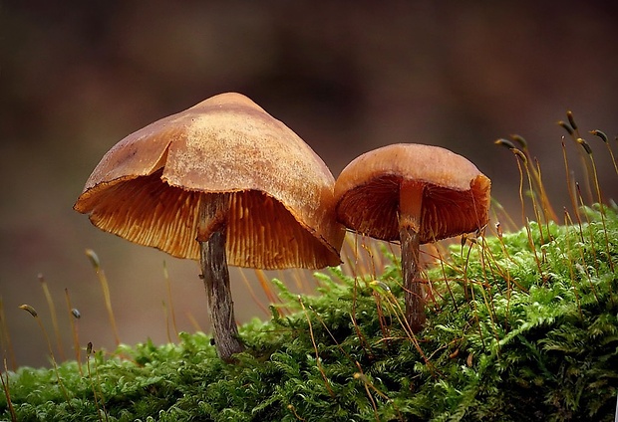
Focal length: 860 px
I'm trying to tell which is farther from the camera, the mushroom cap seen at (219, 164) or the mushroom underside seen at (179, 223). The mushroom underside
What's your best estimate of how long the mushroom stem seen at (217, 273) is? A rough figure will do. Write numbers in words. Two centimetres
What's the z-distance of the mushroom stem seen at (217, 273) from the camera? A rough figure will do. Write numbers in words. Eleven centimetres
